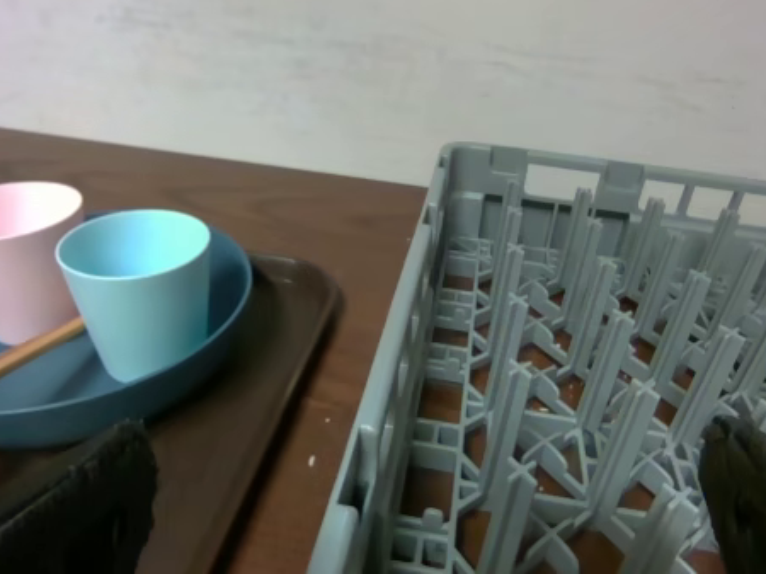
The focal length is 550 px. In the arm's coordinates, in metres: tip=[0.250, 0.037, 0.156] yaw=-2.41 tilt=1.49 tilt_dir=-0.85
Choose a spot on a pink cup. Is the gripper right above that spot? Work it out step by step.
Pink cup: pixel (9, 269)
Going straight down, the gripper lands: below the picture
Error right in the picture ≈ -0.216 m
Error up in the picture ≈ 0.192 m
Picture right, in the arm's axes = (cos(yaw), sin(yaw)) = (cos(-2.41), sin(-2.41)) = (-0.744, -0.668)
Picture up, in the arm's axes = (-sin(yaw), cos(yaw)) = (0.668, -0.744)
Move = error right × picture right + error up × picture up = -0.216 × (-0.744, -0.668) + 0.192 × (0.668, -0.744) = (0.289, 0.001) m
New position = tip + move = (0.250, 0.037) + (0.289, 0.001) = (0.539, 0.038) m
Length of the move = √(0.289² + 0.001²) = 0.289 m
Lined up (within 0.02 m)? 0.289 ≥ 0.02, so no
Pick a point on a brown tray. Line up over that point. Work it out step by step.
Brown tray: pixel (213, 435)
Going straight down, the gripper lands: below the picture
Error right in the picture ≈ -0.102 m
Error up in the picture ≈ 0.152 m
Picture right, in the arm's axes = (cos(yaw), sin(yaw)) = (cos(-2.41), sin(-2.41)) = (-0.744, -0.668)
Picture up, in the arm's axes = (-sin(yaw), cos(yaw)) = (0.668, -0.744)
Move = error right × picture right + error up × picture up = -0.102 × (-0.744, -0.668) + 0.152 × (0.668, -0.744) = (0.177, -0.045) m
New position = tip + move = (0.250, 0.037) + (0.177, -0.045) = (0.427, -0.008) m
Length of the move = √(0.177² + (-0.045)²) = 0.183 m
Lined up before the move (within 0.02 m)? 0.183 ≥ 0.02, so no
